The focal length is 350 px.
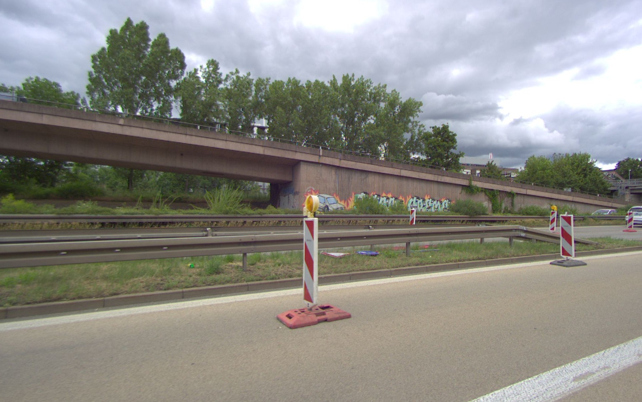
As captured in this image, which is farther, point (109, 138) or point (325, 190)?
point (325, 190)

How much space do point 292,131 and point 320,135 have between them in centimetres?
547

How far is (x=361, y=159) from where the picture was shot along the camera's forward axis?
3359cm

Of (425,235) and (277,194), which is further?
(277,194)

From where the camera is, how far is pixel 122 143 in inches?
1088

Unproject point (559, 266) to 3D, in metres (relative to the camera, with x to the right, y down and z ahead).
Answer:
(5.83, 1.54, 8.39)

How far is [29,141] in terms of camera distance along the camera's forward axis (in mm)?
25542

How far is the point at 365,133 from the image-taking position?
166ft

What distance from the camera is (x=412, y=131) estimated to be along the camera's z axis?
179 ft

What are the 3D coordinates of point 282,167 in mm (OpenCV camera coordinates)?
(-3602, -3074, 32907)

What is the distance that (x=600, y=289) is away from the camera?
6.08 meters

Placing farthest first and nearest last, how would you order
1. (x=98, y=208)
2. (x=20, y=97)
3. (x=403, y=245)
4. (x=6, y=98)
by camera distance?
(x=20, y=97), (x=6, y=98), (x=98, y=208), (x=403, y=245)

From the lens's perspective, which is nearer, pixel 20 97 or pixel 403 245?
pixel 403 245

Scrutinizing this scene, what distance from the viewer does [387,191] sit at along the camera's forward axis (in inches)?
1395

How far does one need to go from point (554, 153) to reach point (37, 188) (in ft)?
285

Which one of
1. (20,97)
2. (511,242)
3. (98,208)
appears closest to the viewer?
(511,242)

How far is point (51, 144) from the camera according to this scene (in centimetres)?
2594

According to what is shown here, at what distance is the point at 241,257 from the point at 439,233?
4.82m

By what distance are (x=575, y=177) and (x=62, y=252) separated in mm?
80568

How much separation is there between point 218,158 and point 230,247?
2573 centimetres

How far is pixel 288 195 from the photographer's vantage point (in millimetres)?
33656

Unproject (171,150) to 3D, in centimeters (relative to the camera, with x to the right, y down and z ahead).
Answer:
(-1233, -401, 2896)

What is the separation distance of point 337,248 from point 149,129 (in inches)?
897
